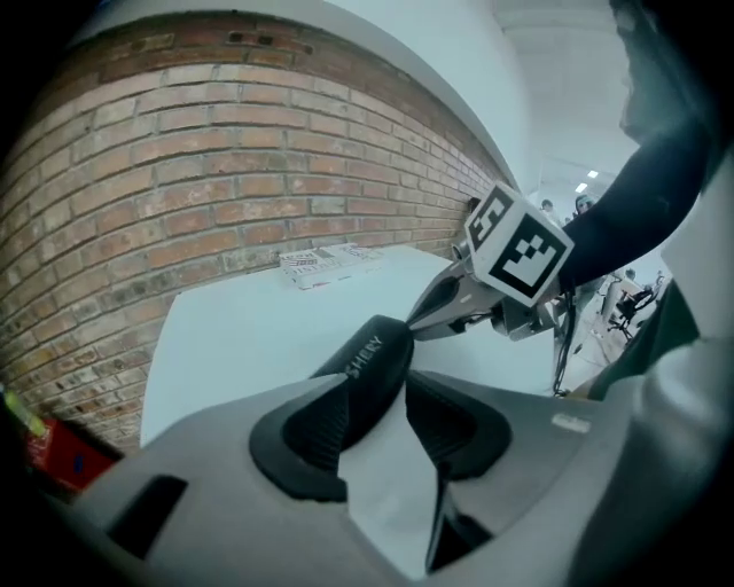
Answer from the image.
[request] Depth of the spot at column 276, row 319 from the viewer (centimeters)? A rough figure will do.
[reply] 26 cm
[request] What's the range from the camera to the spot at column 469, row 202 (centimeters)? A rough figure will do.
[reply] 105 cm
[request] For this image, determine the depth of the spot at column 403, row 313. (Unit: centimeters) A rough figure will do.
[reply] 31 cm
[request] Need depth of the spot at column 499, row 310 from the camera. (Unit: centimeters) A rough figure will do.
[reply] 14 cm
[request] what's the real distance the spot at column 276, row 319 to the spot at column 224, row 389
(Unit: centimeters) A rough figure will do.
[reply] 14 cm
